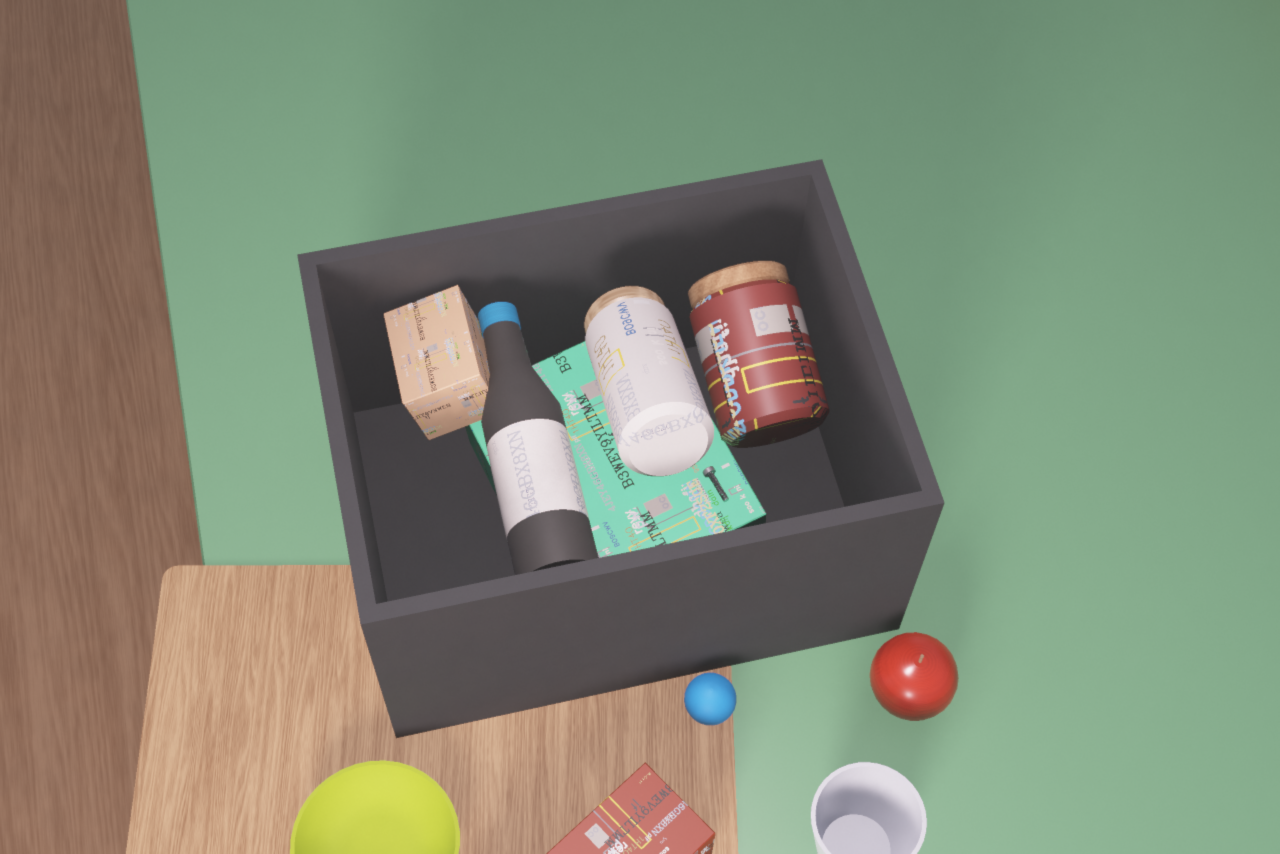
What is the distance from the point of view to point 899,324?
1.541 meters

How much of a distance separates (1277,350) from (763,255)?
1.541ft

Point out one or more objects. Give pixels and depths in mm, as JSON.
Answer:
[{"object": "bottle", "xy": [530, 454], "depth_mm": 1257}, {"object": "jar", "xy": [756, 355], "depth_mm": 1294}]

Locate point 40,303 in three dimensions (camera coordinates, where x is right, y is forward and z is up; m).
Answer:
(-0.778, 2.308, 0.160)

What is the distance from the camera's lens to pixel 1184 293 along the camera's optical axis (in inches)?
61.47

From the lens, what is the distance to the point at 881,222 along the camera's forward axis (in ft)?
5.231

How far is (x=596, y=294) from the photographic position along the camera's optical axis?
141.7cm

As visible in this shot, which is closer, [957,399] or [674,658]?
[674,658]

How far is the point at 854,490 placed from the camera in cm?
140.4

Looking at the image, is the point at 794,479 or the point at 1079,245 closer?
the point at 794,479

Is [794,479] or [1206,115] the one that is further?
[1206,115]

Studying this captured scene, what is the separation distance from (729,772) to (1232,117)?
0.799m

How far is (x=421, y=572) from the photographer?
1.415 m

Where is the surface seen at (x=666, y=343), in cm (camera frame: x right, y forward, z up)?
(1.9, 127.1, 6.0)

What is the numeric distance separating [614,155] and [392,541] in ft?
1.417

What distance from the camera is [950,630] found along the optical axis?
140.2 cm

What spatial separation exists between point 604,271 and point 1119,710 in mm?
524

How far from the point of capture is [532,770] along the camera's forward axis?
1339 mm
